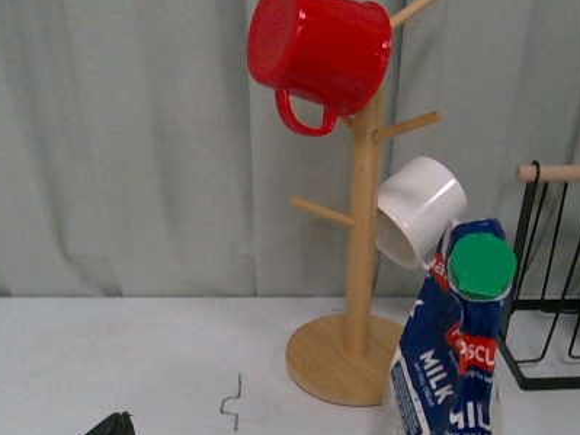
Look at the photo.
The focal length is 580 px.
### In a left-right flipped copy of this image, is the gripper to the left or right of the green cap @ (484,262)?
right

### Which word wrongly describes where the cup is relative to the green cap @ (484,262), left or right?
right

